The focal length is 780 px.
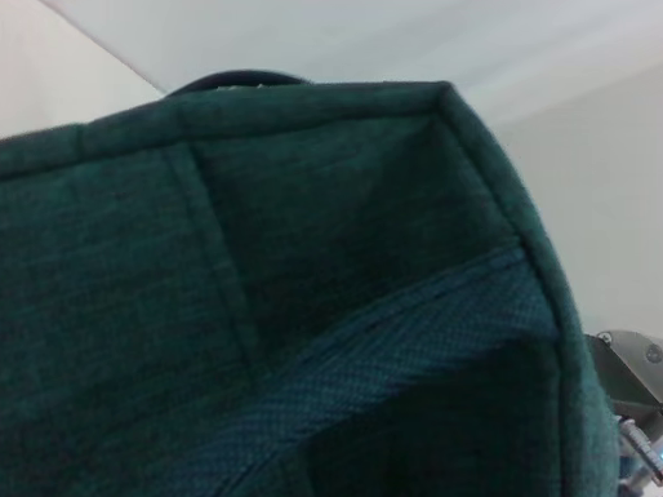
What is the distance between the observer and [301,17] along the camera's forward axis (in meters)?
0.698

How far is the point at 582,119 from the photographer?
1527 mm

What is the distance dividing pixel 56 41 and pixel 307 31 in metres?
0.266

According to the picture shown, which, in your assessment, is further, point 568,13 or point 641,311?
point 641,311

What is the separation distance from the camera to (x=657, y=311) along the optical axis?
1520mm

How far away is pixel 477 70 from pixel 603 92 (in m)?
0.549

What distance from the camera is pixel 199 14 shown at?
24.55 inches

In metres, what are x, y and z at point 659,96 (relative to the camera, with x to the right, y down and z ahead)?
(0.608, -0.283, 1.510)

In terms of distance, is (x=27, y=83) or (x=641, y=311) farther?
(x=641, y=311)

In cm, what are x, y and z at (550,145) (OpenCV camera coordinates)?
(41.6, -19.7, 153.5)

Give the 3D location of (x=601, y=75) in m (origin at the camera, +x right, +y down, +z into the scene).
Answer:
(0.469, -0.301, 1.407)

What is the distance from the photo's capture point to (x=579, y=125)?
5.013 feet

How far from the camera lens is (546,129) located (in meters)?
1.535

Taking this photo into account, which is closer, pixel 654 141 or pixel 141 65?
pixel 141 65

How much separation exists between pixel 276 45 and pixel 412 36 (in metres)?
0.182

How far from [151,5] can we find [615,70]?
1046 mm

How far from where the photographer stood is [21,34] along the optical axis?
479 mm

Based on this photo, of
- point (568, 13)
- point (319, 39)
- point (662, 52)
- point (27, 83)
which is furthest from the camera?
point (662, 52)

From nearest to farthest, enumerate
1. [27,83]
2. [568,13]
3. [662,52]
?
[27,83] → [568,13] → [662,52]

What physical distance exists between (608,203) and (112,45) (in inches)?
44.89

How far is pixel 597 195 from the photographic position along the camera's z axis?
1.526 meters

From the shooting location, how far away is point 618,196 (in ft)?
4.994

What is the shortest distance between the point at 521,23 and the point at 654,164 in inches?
27.07
